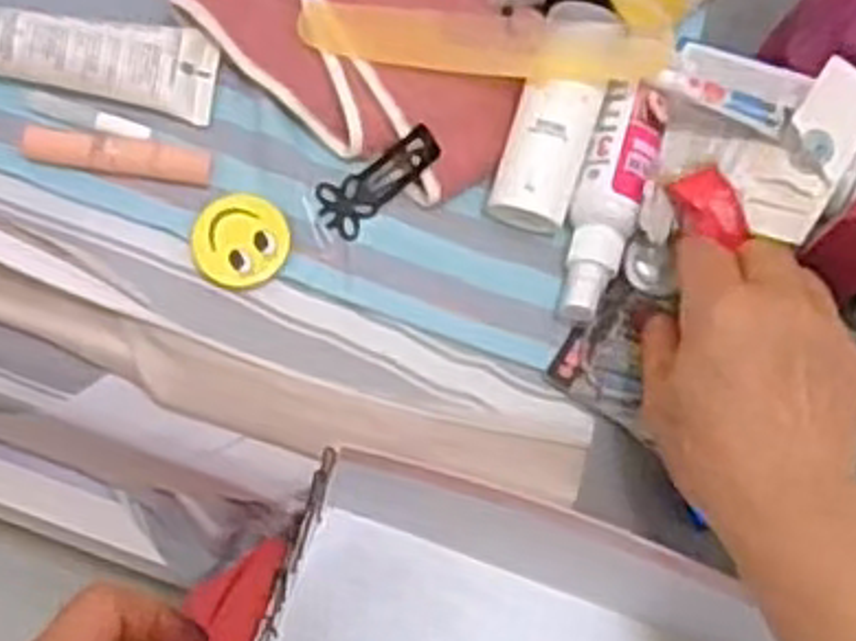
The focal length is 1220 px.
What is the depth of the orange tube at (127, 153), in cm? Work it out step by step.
Edges: (19, 142), (212, 169)
Physical span ≈ 8.7 cm
Span in pixels = √((212 − 19)² + (169 − 142)²) = 195 px
Depth = focal length × physical span / span in pixels = 1220 × 8.7 / 195 = 54.4 cm
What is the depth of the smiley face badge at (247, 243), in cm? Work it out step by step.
Edges: (188, 242), (293, 242)
Physical span ≈ 4.6 cm
Span in pixels = 293 − 188 = 105 px
Depth = focal length × physical span / span in pixels = 1220 × 4.6 / 105 = 53.4 cm
